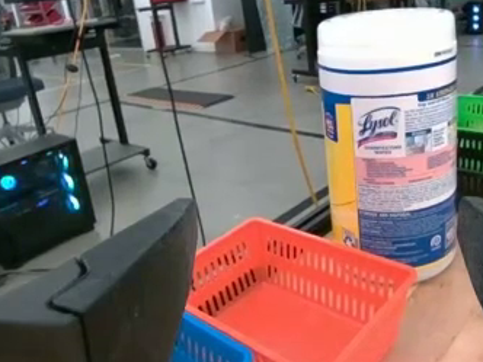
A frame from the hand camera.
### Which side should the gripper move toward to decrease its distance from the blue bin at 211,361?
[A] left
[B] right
A

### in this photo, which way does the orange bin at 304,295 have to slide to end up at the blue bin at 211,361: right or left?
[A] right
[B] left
B

